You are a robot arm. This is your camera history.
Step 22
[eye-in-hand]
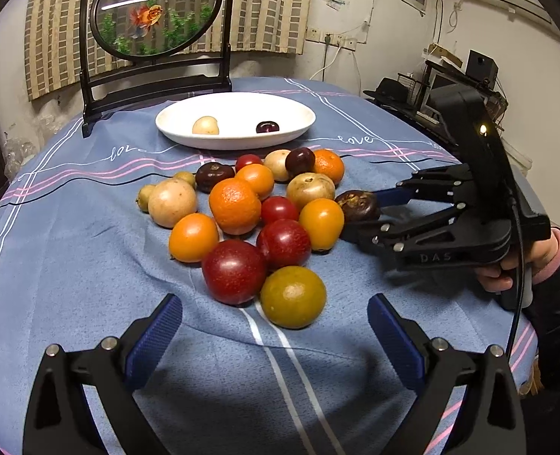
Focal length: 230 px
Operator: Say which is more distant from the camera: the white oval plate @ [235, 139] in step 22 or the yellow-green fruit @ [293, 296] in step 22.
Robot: The white oval plate
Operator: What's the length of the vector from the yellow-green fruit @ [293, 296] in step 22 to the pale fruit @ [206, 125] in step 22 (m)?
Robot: 0.247 meters
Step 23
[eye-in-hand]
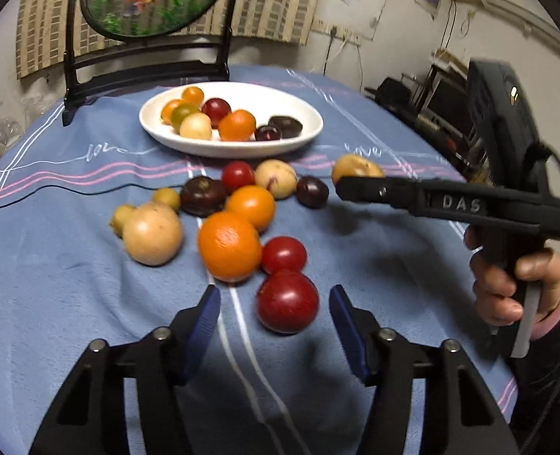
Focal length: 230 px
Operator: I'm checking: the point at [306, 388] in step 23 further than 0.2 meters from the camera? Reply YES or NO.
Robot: NO
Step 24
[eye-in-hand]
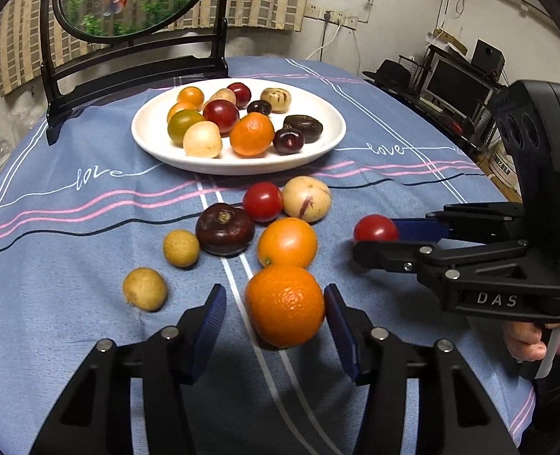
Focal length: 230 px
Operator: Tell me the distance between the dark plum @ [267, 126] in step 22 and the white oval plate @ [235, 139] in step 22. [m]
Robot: 0.065 meters
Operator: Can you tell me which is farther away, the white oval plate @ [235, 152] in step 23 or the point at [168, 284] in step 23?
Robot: The white oval plate @ [235, 152] in step 23
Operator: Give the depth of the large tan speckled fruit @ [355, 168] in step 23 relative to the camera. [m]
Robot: 0.163 meters
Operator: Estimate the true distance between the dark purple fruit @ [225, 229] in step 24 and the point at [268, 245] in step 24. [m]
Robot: 0.032 meters
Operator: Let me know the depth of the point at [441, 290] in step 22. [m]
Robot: 0.160 meters
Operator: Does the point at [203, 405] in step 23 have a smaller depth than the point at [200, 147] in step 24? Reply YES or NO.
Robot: YES
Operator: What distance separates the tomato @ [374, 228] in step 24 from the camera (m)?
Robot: 0.140 meters
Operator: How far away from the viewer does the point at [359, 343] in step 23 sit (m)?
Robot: 0.075 meters
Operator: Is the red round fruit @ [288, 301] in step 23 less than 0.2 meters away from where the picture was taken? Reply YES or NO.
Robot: YES
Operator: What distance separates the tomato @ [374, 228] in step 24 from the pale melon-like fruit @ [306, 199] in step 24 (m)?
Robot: 0.056 meters
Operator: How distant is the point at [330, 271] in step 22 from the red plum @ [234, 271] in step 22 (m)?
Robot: 0.079 meters
